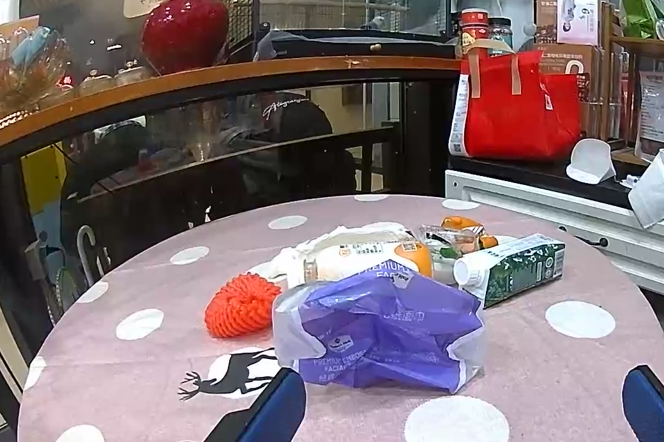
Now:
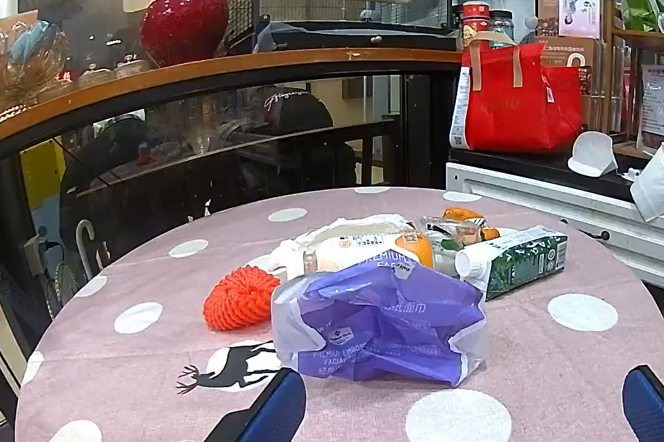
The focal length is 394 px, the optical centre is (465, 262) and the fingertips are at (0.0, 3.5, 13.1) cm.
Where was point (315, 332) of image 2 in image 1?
[316, 340]
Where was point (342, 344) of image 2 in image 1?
[342, 352]
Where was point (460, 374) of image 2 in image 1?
[458, 381]
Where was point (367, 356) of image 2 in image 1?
[367, 364]
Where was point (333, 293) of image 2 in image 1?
[333, 302]
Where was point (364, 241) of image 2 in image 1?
[363, 250]
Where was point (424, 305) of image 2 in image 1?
[423, 313]
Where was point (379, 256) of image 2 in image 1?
[378, 266]
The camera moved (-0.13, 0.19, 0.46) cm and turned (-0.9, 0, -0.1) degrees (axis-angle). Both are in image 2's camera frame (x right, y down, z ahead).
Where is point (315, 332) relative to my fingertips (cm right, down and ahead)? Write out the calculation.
In image 1: (316, 340)
Lens distortion: small
Without the rotation = (316, 340) rotated by (0.9, 0, 0.1) degrees = (316, 333)
Shift in x = 316 - 315 = 1 px, too small to triangulate
Estimated depth ≈ 23.6 cm
Right of the camera ≈ -9.6 cm
Down from the camera ≈ 4.5 cm
From the fingertips = (right, down, depth) - fingertips = (-9.6, 4.5, 23.6) - (0.0, 3.5, 13.1) = (-9.6, 1.0, 10.5) cm
Would closing now pinch that exact spot? no
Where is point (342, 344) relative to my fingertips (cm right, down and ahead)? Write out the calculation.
In image 1: (342, 352)
Lens distortion: small
Without the rotation = (342, 352) rotated by (0.9, 0, 0.1) degrees = (342, 345)
Shift in y = 345 - 344 = 1 px, too small to triangulate
Estimated depth ≈ 26.1 cm
Right of the camera ≈ -8.6 cm
Down from the camera ≈ 5.7 cm
From the fingertips = (right, down, depth) - fingertips = (-8.6, 5.7, 26.1) - (0.0, 3.5, 13.1) = (-8.6, 2.2, 13.0) cm
Would closing now pinch that exact spot? no
